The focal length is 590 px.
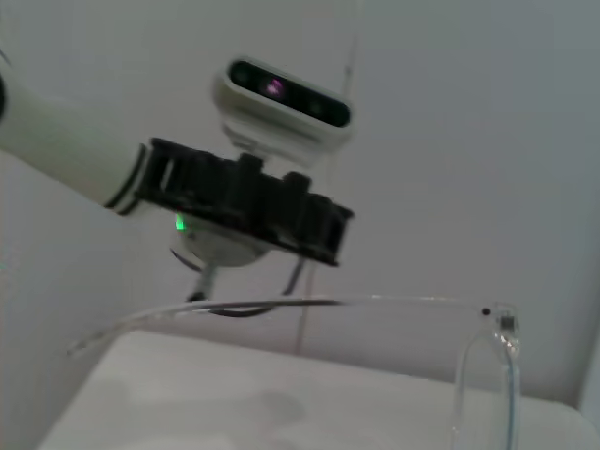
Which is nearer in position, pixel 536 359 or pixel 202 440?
pixel 202 440

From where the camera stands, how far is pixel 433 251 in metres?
0.787

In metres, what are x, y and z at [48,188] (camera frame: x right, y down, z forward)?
(-0.304, -0.045, 0.729)

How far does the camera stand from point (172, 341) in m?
0.762

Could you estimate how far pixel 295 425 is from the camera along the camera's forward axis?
2.054ft

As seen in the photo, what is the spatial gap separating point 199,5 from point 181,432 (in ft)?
1.522

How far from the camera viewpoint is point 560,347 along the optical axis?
828mm

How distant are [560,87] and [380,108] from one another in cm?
21.7

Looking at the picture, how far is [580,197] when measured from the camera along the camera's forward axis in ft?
2.497

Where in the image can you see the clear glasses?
(332, 303)

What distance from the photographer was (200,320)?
79.5 centimetres

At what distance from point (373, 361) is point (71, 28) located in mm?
567

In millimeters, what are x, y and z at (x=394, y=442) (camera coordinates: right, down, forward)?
(99, 228, 626)

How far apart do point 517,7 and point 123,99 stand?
18.59 inches

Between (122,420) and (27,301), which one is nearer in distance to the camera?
(122,420)

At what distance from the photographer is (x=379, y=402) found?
712 millimetres

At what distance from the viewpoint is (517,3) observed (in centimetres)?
69.1

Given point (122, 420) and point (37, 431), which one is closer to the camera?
point (122, 420)
